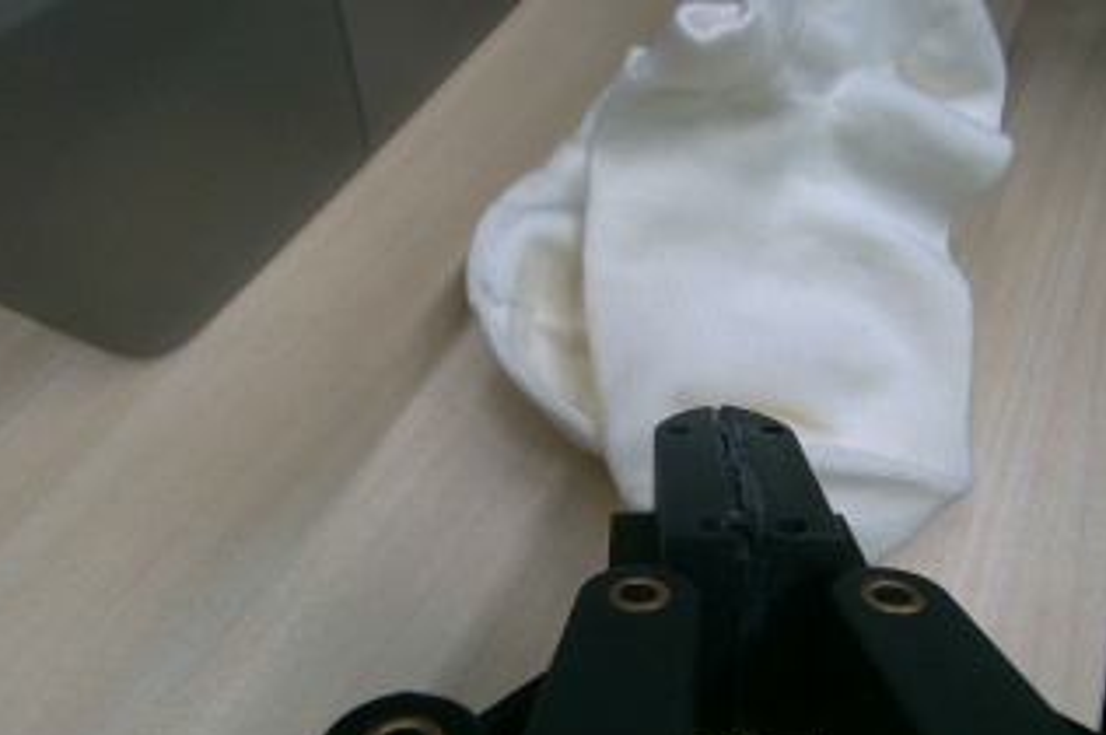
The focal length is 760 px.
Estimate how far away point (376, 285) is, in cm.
16.6
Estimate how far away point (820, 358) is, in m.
0.14
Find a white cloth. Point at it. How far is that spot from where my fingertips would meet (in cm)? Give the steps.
Where the fingertips would meet: at (716, 470), depth ≈ 11.4 cm
White cloth: at (715, 267), depth ≈ 14.6 cm
Ahead = object depth - fingertip depth = 14.6 - 11.4 = 3.2 cm
Right of the fingertips ≈ 0.3 cm
Down from the fingertips ≈ -3.7 cm
Total distance = √(ahead² + right² + down²) = √(3.2² + 0.3² + (-3.7)²) = 4.9 cm
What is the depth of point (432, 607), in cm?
13.6
